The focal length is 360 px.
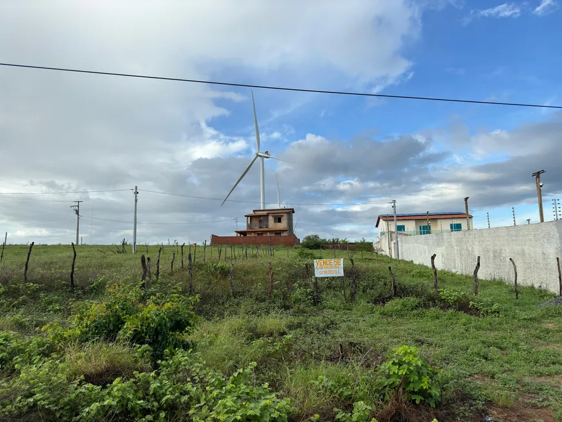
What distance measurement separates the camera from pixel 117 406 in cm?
373

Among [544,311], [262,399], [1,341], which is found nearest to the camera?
[262,399]

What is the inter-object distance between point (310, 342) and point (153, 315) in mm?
3064

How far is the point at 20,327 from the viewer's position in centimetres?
862

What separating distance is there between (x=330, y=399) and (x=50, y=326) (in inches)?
254

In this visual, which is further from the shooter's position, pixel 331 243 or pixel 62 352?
pixel 331 243

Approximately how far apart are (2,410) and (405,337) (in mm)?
7460

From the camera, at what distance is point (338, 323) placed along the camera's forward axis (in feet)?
32.9

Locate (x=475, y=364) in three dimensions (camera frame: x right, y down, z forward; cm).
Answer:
(351, 277, 651)

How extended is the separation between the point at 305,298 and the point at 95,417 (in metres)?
10.4

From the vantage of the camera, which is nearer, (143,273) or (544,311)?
(544,311)

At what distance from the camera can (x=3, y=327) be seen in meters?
8.06

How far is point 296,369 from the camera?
5211 mm

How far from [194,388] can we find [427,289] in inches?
465

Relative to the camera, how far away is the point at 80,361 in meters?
4.62

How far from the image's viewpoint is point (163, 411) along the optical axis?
3.85 meters

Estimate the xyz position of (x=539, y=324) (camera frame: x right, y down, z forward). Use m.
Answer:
(6.87, 3.00, 9.55)

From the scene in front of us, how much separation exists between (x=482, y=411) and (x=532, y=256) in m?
11.9

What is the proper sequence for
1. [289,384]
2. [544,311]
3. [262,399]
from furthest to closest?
[544,311]
[289,384]
[262,399]

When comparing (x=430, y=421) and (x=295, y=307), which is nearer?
(x=430, y=421)

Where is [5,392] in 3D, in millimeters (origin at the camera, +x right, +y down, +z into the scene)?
(-2872, 1892, 3750)

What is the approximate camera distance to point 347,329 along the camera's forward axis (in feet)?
30.0

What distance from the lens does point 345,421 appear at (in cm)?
385
